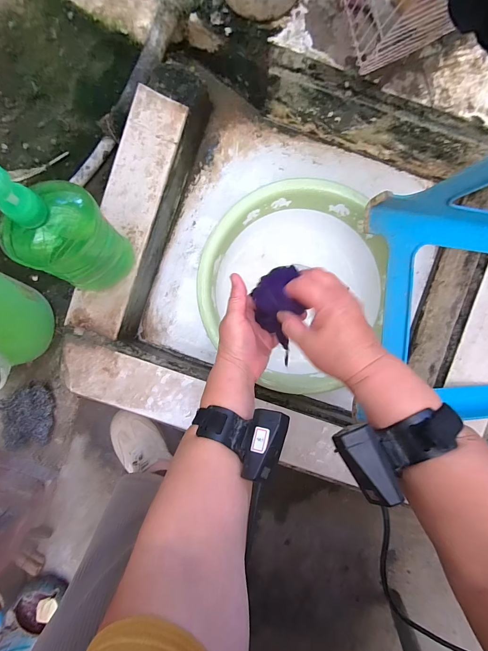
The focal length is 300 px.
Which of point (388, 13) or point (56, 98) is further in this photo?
point (56, 98)

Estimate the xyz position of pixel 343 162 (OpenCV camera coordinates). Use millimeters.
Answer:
(200, -327, 686)

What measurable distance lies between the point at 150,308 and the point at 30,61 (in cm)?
52.4

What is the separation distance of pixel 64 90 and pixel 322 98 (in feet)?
1.622

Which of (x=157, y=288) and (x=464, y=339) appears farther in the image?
(x=157, y=288)

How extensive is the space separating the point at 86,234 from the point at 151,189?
0.201 meters

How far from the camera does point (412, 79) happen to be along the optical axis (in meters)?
0.574

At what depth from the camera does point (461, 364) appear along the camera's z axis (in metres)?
0.538

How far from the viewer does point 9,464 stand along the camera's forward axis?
0.548 metres

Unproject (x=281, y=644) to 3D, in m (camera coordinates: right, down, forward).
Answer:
(0.077, 0.664, 0.561)

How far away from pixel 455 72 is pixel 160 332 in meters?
0.683

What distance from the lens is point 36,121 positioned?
62.6 centimetres

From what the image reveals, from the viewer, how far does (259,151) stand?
2.215 ft

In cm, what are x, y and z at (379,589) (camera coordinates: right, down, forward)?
(28.8, 56.6, 60.4)

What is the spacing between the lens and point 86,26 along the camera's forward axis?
24.23 inches

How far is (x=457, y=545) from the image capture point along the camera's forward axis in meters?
0.229

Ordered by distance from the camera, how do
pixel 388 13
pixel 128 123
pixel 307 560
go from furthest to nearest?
pixel 307 560 > pixel 128 123 > pixel 388 13

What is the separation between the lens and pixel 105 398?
0.503 meters

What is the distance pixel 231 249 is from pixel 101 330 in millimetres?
287

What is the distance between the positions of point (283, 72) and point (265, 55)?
38 mm

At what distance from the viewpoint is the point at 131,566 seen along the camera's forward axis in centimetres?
22.5

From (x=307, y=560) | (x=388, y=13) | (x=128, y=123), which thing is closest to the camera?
(x=388, y=13)
